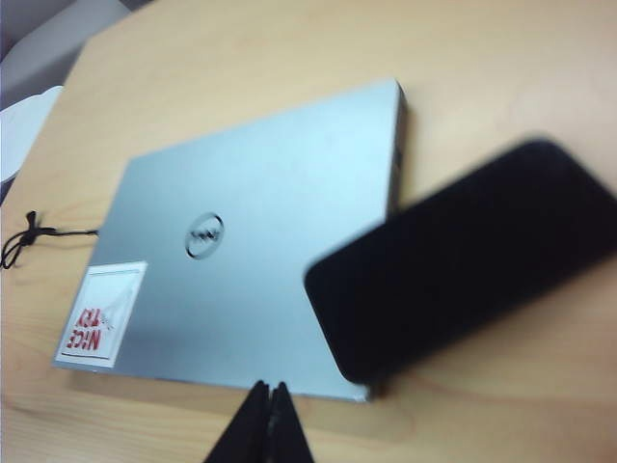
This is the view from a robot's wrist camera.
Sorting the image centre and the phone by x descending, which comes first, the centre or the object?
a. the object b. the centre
a
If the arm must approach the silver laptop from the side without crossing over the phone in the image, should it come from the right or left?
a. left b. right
a
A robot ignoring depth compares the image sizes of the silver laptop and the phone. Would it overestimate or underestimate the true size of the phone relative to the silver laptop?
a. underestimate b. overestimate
b
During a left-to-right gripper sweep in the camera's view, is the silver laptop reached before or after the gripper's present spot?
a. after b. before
b
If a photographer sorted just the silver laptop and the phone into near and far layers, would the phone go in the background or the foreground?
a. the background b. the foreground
b
